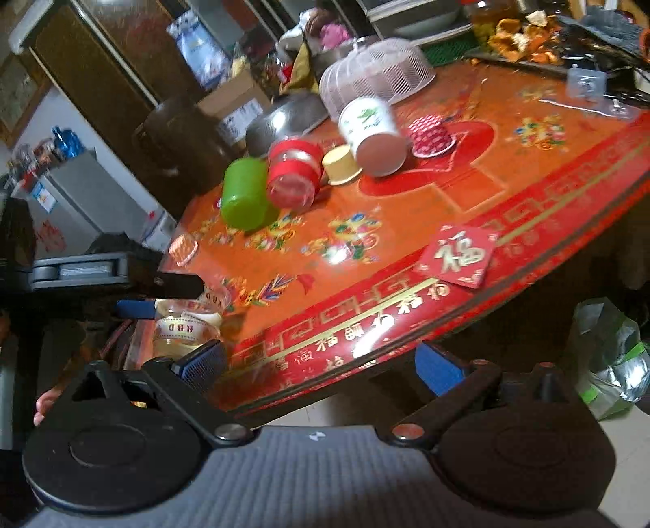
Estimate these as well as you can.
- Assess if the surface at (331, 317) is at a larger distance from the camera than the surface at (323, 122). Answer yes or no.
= no
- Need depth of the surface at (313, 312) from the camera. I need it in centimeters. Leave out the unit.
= 23.3
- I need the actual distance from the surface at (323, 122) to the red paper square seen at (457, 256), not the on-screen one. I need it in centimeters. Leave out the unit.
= 48.6
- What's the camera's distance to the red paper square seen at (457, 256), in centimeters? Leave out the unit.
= 19.1
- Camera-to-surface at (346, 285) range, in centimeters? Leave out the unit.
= 23.2
